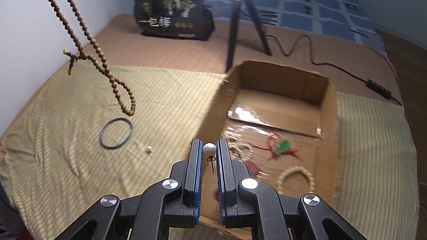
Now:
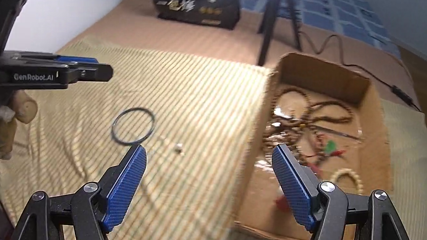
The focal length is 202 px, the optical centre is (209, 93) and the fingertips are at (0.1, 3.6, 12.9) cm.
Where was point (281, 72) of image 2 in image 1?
[238, 79]
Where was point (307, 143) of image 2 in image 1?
[260, 143]
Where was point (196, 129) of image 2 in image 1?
[163, 134]
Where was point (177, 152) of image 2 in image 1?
[148, 153]
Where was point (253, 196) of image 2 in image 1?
[204, 189]
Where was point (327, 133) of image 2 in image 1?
[282, 133]
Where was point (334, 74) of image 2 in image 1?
[290, 76]
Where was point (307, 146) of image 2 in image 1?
[260, 146]
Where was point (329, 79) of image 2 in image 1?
[287, 82]
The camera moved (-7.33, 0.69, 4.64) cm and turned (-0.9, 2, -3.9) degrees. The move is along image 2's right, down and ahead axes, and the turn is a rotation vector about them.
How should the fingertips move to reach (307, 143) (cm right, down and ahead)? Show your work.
Match in image 1: (260, 143)
Lens distortion: too large to triangulate
Depth by eye ≈ 24.7 cm
Right of the camera ≈ 13.5 cm
Down from the camera ≈ 7.0 cm
Offset = (right, down, depth) − fingertips = (13.5, 7.0, 24.7) − (0.1, 3.6, 12.9) = (13.4, 3.4, 11.8) cm
Between the fingers? no
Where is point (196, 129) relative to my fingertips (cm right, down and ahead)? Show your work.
Match in image 1: (163, 134)
Lens distortion: small
Without the rotation = (163, 134) rotated by (0.9, -2, 3.9) degrees = (153, 128)
Parallax in x = 153 − 196 = -43 px
Pixels from centre = 153 − 209 = -56 px
Depth = (focal length × move right − pixels from centre × move ahead) ÷ parallax = (202 × (-7.33) − (-56) × 4.64) ÷ (-43) = (-1480.66 − (-259.84)) ÷ (-43) = -1220.82 ÷ (-43) = 28.4 cm
Right of the camera ≈ -1.9 cm
Down from the camera ≈ 5.2 cm
Offset = (right, down, depth) − fingertips = (-1.9, 5.2, 28.4) − (0.1, 3.6, 12.9) = (-2.0, 1.6, 15.5) cm
Between the fingers? no
